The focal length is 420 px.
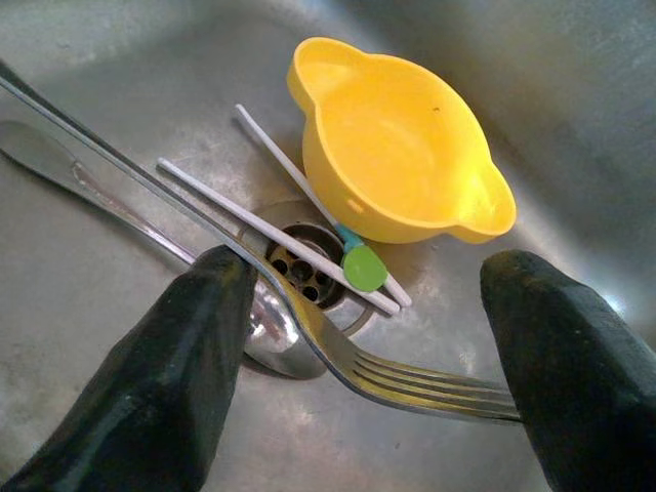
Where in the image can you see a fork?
[410, 373]

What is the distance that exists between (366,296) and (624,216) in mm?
168

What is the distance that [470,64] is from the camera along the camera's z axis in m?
0.261

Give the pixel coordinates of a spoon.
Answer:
[260,333]

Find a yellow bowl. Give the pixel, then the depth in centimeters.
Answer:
(395, 144), 24.0 centimeters

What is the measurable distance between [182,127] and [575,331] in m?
0.225

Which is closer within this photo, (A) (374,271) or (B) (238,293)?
(B) (238,293)

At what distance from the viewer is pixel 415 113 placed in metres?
0.243

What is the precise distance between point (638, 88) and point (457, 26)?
0.345 feet

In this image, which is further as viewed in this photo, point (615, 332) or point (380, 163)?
point (380, 163)

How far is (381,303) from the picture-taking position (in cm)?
24.6

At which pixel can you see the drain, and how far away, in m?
[300, 264], 0.239 m

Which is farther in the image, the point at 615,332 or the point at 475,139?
the point at 475,139

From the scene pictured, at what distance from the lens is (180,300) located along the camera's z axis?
0.070m

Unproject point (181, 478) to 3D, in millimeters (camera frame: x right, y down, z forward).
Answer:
(-22, 37, 63)

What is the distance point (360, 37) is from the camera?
28.7cm

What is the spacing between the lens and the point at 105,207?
0.670 ft

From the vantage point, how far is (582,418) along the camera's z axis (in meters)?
0.064

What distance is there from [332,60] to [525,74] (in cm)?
11.6

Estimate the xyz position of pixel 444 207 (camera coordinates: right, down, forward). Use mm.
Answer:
(67, -18, 231)

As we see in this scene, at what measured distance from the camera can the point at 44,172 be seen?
19.9 cm
